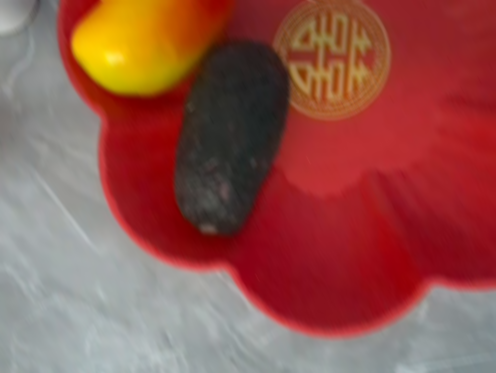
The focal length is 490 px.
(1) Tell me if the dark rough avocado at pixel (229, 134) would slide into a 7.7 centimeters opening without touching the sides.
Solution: yes
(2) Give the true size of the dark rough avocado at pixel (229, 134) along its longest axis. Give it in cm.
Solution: Looks like 8.4 centimeters.
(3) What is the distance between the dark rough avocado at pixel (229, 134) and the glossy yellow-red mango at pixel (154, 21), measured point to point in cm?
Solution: About 5.6 centimeters apart.
